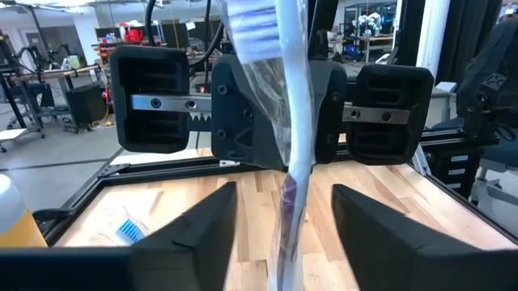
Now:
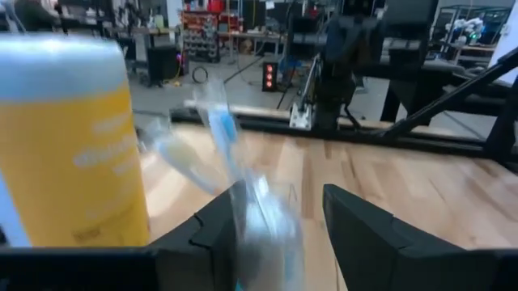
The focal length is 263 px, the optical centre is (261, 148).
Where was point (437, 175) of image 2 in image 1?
[352, 182]
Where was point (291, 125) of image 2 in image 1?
[222, 164]
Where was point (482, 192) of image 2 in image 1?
[387, 190]
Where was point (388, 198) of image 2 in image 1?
[313, 219]
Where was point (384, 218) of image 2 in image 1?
on the gripper
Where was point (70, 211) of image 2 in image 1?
out of view
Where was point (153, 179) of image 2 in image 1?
hidden
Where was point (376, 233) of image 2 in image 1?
on the gripper
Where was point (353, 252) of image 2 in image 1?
on the gripper
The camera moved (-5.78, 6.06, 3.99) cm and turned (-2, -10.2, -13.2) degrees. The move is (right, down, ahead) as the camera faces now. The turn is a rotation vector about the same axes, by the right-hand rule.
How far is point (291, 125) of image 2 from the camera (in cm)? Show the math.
In image 1: (222, 164)
Lens distortion: small
With the camera's turn undone = (222, 164) rotated by (2, 10.2, 13.2) degrees = (267, 151)
Parallax in y = 151 - 125 = 26 px
Pixels from centre = 151 - 148 = 3 px
Depth = (focal length · move down - pixels from centre · move ahead) / parallax = (263 · 6.06 - 3 · 3.99) / 26 = (1593.78 - 11.97) / 26 = 1581.81 / 26 = 60.8 cm
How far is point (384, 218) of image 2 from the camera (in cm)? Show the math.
In image 1: it moves with the camera, so can't triangulate
Depth by eye ≈ 7.3 cm
